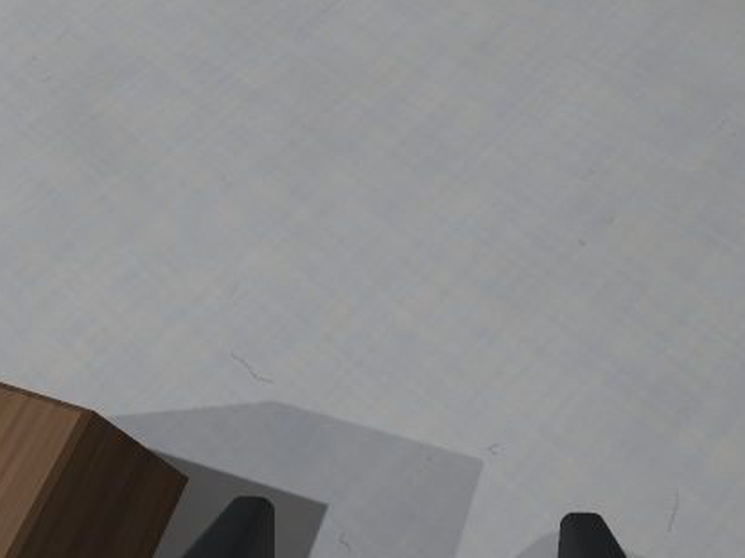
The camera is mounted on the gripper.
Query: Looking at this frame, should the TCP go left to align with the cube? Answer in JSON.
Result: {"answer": true}
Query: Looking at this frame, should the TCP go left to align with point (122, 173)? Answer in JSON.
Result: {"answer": true}
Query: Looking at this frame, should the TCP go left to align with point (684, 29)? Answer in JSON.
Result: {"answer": false}
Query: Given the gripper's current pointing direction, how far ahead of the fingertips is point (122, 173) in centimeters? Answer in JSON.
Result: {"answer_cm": 8.1}
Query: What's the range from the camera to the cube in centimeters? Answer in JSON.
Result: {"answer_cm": 12.3}
